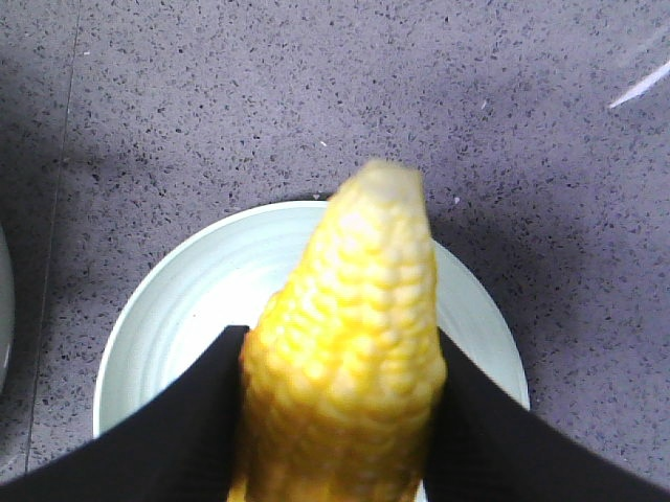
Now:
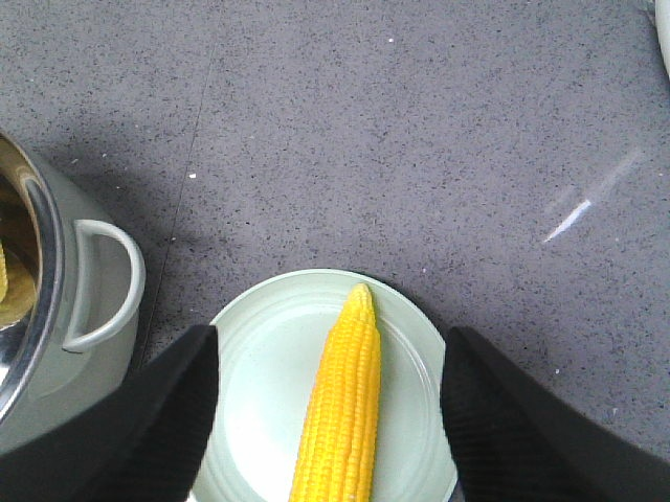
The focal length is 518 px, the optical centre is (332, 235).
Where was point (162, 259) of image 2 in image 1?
[53, 193]
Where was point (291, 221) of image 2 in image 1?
[247, 125]
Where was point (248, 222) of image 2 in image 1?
[179, 128]
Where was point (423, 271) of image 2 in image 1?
[455, 201]
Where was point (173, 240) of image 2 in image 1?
[65, 161]
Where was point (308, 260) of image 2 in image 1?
[275, 189]
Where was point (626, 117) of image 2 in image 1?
out of view
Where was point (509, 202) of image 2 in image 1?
[601, 80]
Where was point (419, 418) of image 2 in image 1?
hidden
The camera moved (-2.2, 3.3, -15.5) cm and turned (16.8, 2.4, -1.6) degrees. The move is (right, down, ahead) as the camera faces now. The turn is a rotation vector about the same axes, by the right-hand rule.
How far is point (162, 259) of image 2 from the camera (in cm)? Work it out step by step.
Same point in image 1: (53, 193)
Lens distortion: small
With the camera's turn undone = (53, 193) rotated by (-16.8, -2.4, 1.6) degrees = (18, 339)
Shift in x = 18 - 162 = -144 px
Pixels from centre = 18 - 332 = -314 px
Depth = (focal length × move right - pixels from centre × move ahead) / shift = (518 × (-2.2) - (-314) × (-15.5)) / (-144) = (-1139.6 - 4867) / (-144) = -6006.6 / (-144) = 41.7 cm
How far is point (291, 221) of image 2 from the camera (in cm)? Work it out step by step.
Same point in image 1: (247, 125)
Lens distortion: small
With the camera's turn undone = (247, 125) rotated by (-16.8, -2.4, 1.6) degrees = (227, 276)
Shift in x = 227 - 291 = -64 px
Pixels from centre = 227 - 332 = -105 px
Depth = (focal length × move right - pixels from centre × move ahead) / shift = (518 × (-2.2) - (-105) × (-15.5)) / (-64) = (-1139.6 - 1627.5) / (-64) = -2767.1 / (-64) = 43.2 cm
